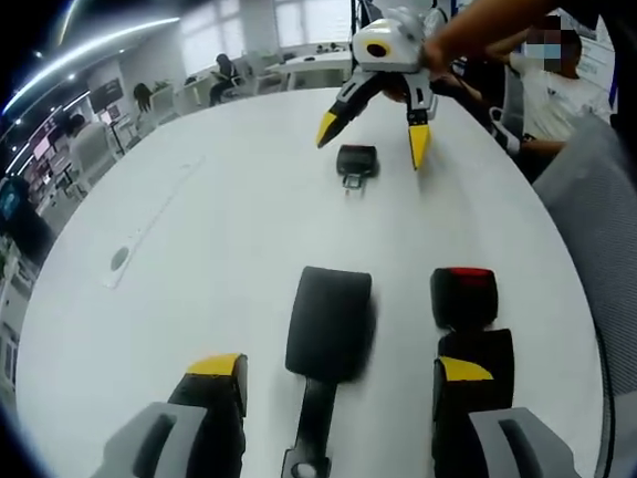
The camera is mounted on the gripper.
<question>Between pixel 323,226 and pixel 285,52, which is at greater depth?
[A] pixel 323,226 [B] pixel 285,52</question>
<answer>B</answer>
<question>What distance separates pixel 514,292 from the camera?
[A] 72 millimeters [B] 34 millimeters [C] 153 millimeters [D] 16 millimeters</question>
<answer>C</answer>
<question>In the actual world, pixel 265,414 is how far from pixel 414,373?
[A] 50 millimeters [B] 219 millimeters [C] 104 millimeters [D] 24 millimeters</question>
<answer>C</answer>
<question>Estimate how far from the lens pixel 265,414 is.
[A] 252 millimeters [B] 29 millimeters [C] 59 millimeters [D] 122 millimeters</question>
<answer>D</answer>
